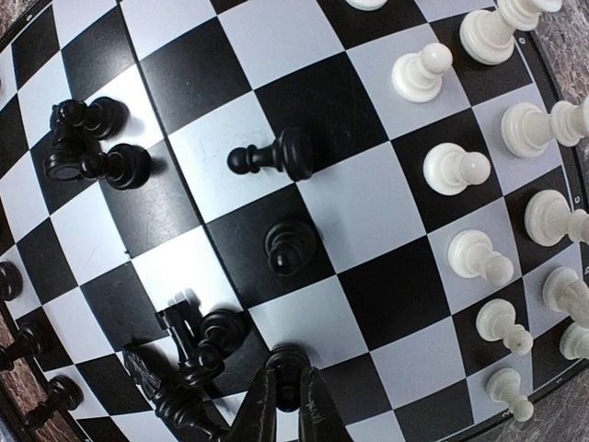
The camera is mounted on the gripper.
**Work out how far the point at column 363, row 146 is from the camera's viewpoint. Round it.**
9 cm

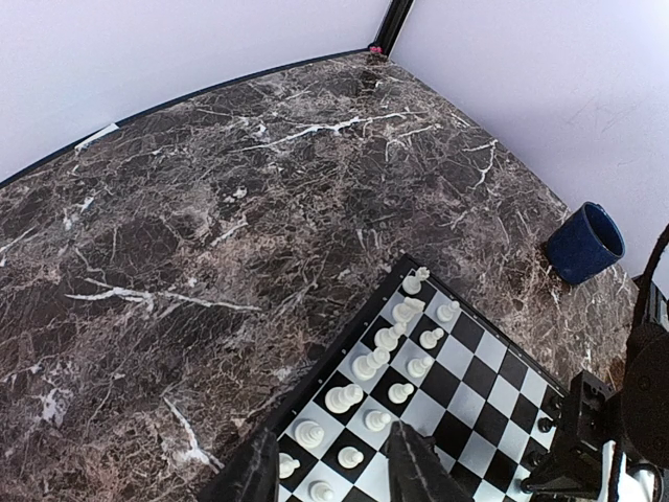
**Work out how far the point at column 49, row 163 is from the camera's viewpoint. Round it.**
31 cm

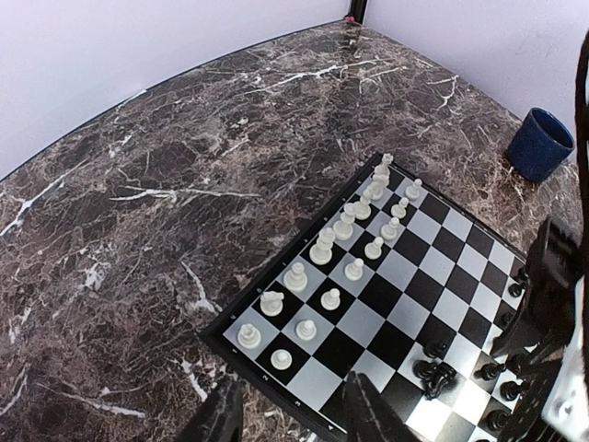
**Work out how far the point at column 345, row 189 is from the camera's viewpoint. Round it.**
32 cm

